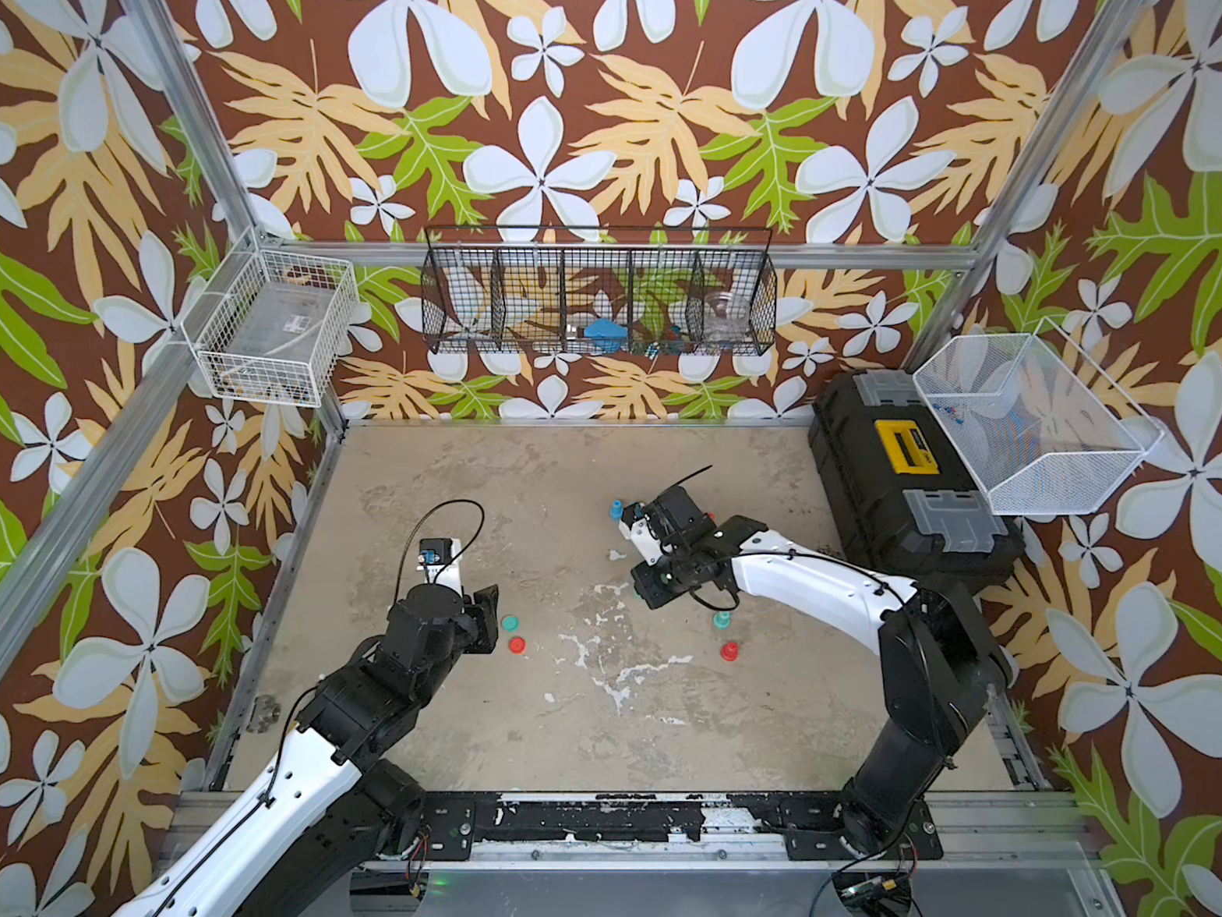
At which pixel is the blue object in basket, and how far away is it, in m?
(606, 333), 0.965 m
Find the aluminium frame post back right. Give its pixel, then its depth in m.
(1012, 217), 0.884 m
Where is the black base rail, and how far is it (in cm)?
(447, 827), 75.8 cm
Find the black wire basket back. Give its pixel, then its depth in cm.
(609, 292), 100.5 cm
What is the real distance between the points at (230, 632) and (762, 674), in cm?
84.3
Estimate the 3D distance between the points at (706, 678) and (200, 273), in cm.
96.3
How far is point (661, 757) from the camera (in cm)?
81.8
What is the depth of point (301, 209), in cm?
90.8
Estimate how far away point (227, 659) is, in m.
0.892
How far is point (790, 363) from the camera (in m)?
1.150
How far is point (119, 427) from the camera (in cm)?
65.7
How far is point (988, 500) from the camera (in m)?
0.735
